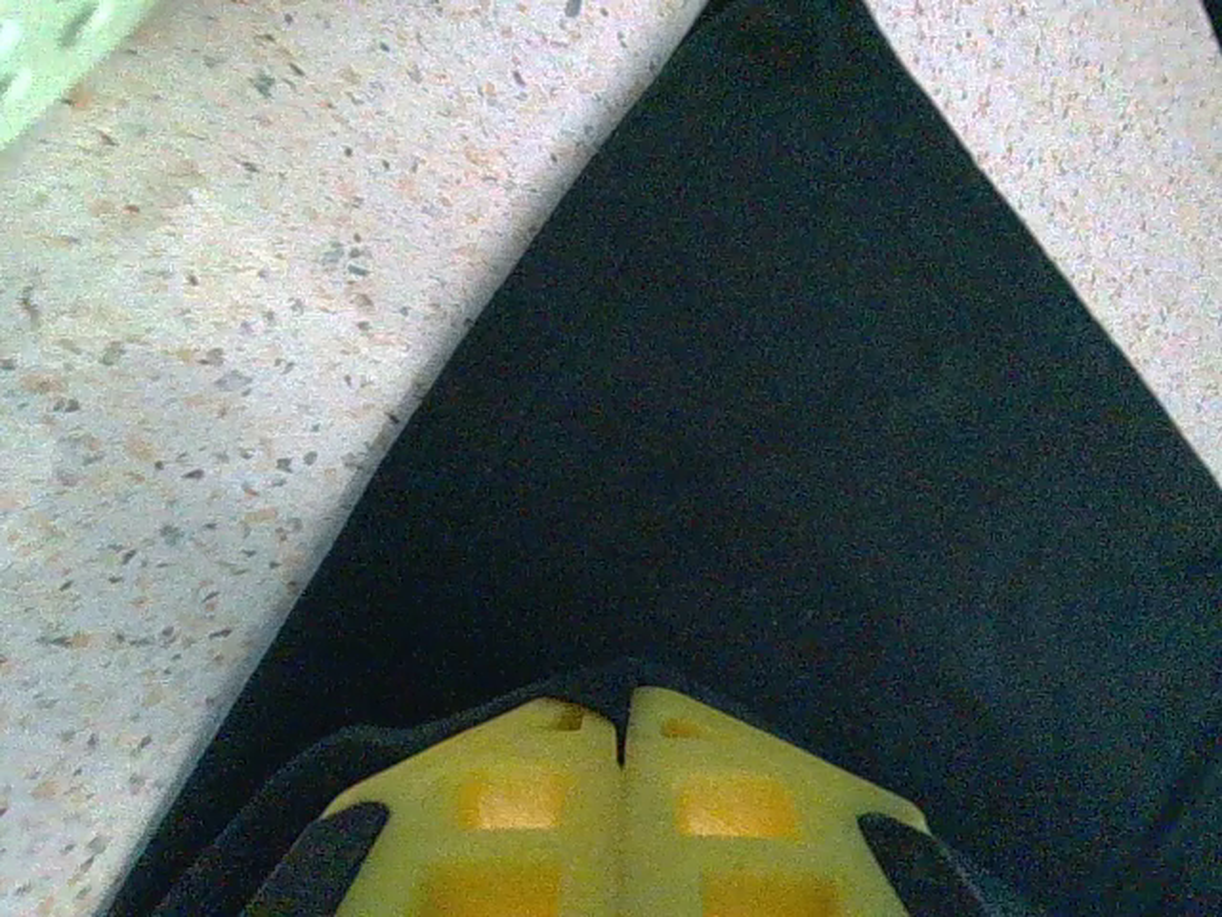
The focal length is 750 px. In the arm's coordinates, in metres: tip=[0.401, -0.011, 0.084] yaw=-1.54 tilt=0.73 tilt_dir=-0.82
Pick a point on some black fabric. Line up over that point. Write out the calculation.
Black fabric: pixel (787, 430)
Where the gripper would land: (432, 618)
Gap right in the image ≈ 0.097 m
Gap up in the image ≈ 0.040 m
Image right, in the arm's axes = (cos(yaw), sin(yaw)) = (cos(-1.54), sin(-1.54)) = (0.031, -1.000)
Image up, in the arm's axes = (-sin(yaw), cos(yaw)) = (1.000, 0.031)
Move = gap right × image right + gap up × image up = 0.097 × (0.031, -1.000) + 0.040 × (1.000, 0.031) = (0.043, -0.096) m
Target = tip + move = (0.401, -0.011) + (0.043, -0.096) = (0.444, -0.107) m
Distance to move = √(0.043² + (-0.096)²) = 0.105 m
Lined up to begin with (within 0.02 m)? 0.105 ≥ 0.02, so no
